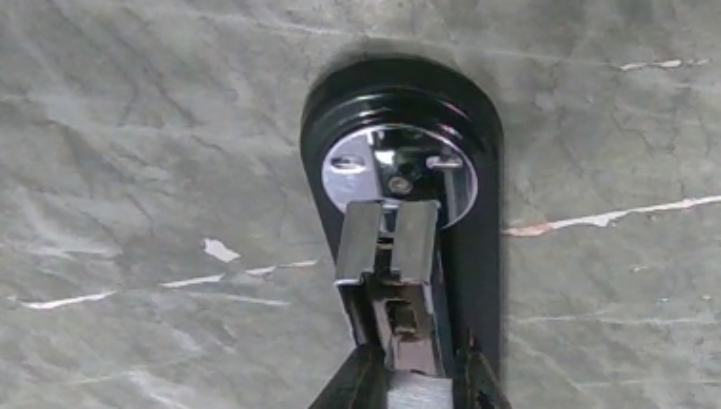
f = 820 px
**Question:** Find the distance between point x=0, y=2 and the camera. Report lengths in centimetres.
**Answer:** Approximately 14.7 centimetres.

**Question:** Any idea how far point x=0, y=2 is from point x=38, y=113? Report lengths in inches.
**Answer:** ~1.0 inches

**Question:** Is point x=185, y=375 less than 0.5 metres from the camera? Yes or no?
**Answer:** yes

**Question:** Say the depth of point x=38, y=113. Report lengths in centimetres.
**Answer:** About 16.6 centimetres from the camera.

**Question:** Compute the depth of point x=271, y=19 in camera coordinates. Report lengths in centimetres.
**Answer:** The camera is 14.2 centimetres from point x=271, y=19.

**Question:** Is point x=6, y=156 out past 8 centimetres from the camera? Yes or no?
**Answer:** yes

